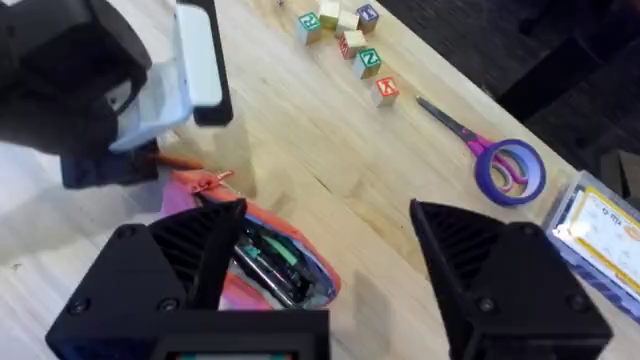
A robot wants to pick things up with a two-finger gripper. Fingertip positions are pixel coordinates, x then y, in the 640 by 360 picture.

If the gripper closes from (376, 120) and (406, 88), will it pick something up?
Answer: No

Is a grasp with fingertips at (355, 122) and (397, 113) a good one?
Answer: No

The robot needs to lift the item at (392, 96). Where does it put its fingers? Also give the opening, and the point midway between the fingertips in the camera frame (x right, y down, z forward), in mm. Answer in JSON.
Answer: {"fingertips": [[366, 112], [397, 81]], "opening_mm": 81, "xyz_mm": [88, -119, 556]}

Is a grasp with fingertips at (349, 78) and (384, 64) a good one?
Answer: Yes

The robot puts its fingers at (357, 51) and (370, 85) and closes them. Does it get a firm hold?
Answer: No

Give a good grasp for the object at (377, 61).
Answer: [[346, 74], [386, 66]]

